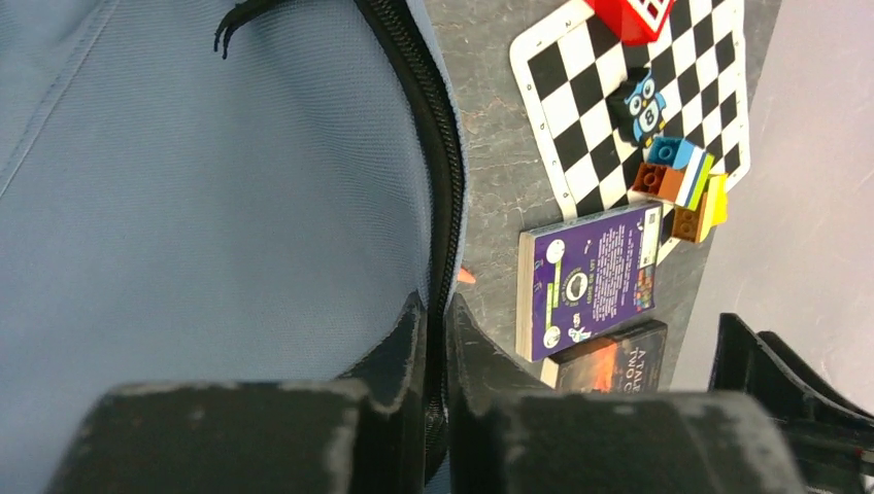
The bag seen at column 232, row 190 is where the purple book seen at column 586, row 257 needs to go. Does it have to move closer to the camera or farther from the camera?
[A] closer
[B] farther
A
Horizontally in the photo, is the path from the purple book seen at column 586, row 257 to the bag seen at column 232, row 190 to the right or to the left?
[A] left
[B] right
A
